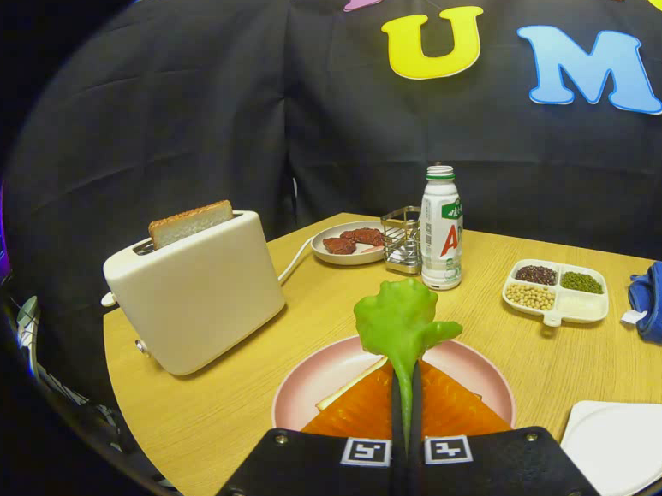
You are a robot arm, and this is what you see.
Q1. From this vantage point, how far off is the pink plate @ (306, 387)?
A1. Estimated at 24.3cm.

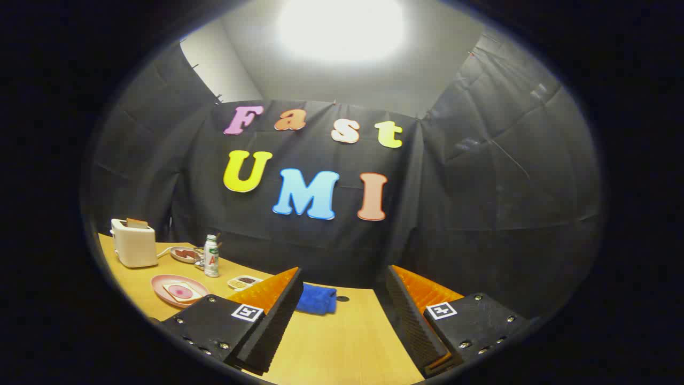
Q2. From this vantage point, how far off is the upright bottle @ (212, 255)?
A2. Estimated at 46.3cm.

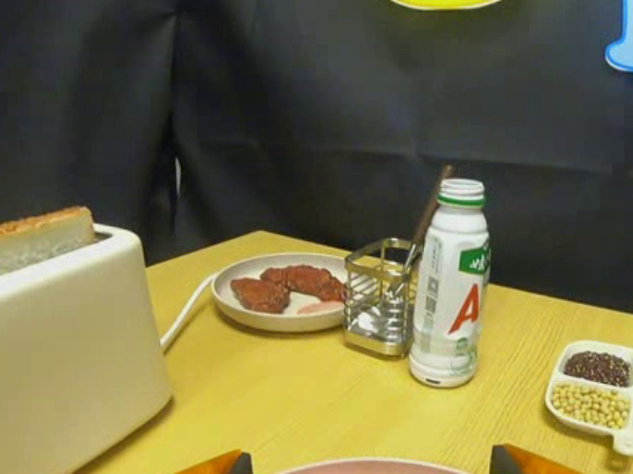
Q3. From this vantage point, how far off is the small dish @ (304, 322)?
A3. Estimated at 50.0cm.

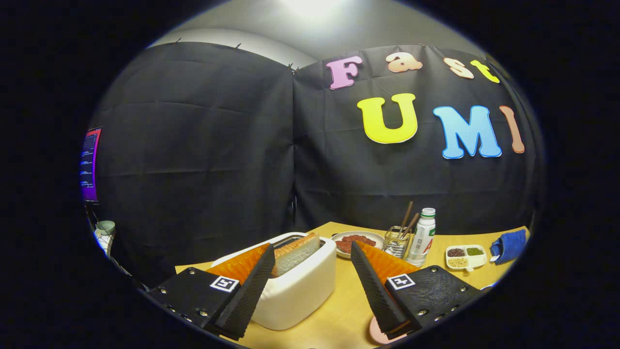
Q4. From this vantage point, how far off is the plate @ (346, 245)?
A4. Estimated at 48.7cm.

